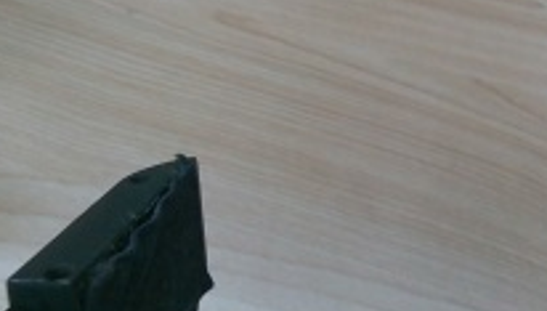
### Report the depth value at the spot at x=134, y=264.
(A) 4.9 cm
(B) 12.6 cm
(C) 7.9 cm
C

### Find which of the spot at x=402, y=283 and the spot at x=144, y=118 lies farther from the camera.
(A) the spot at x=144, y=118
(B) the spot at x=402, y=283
A

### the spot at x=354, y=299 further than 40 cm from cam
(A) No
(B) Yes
A

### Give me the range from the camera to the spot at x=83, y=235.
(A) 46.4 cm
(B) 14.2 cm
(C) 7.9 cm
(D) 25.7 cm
C

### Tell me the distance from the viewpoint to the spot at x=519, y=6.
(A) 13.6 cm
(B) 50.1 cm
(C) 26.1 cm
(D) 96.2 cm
C

